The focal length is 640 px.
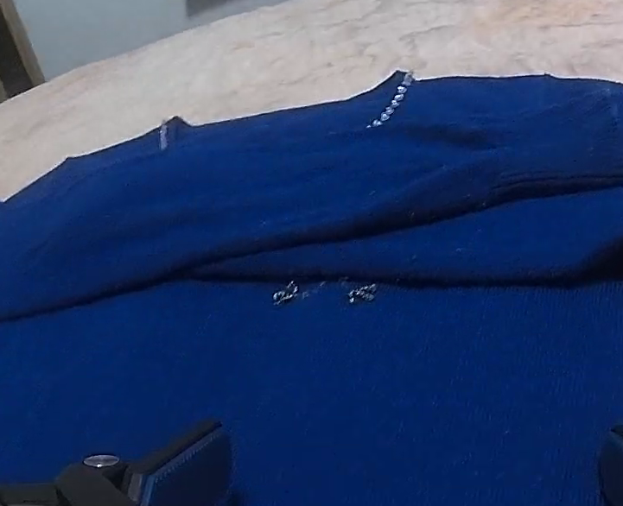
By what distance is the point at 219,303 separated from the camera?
25.4 cm

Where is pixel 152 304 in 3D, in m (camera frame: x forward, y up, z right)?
(0.272, -0.021, -0.069)

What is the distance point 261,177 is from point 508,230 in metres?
0.142

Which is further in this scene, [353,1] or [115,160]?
[353,1]

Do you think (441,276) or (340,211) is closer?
(441,276)

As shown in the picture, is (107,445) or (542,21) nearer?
(107,445)

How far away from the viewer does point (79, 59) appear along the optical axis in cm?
158.4

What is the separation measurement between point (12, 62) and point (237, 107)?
1.118 metres

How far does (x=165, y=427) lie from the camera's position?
20.4 cm

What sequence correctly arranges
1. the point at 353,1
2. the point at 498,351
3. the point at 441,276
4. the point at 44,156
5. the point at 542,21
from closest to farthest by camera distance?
the point at 498,351, the point at 441,276, the point at 542,21, the point at 44,156, the point at 353,1

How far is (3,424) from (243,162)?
186mm

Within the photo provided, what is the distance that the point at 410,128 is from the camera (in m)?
0.321

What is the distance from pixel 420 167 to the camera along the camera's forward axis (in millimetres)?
278

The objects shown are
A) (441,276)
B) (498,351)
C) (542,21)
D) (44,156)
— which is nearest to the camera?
(498,351)

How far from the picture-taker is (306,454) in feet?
0.580

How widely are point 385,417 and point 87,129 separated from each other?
19.20 inches

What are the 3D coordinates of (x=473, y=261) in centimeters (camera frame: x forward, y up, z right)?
(21.6, -0.3, 5.5)

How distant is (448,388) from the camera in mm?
179

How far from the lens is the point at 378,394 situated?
0.612 ft

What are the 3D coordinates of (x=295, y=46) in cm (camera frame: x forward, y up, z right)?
(57.1, 18.9, -1.9)

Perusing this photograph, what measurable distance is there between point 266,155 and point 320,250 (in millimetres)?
111

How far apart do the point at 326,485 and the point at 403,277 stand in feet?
0.285

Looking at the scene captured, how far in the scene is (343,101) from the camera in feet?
1.309
